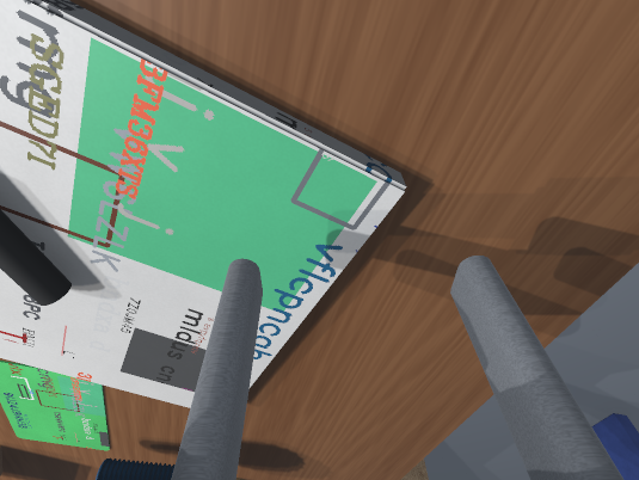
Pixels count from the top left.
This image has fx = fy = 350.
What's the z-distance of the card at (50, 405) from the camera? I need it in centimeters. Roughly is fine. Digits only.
18
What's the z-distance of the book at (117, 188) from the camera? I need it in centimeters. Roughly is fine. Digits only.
9
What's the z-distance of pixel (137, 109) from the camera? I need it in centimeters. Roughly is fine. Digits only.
8
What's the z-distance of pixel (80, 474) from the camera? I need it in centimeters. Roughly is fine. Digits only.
24
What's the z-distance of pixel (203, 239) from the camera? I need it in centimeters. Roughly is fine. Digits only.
10
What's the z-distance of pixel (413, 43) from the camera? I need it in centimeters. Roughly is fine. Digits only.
8
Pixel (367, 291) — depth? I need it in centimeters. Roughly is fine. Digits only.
13
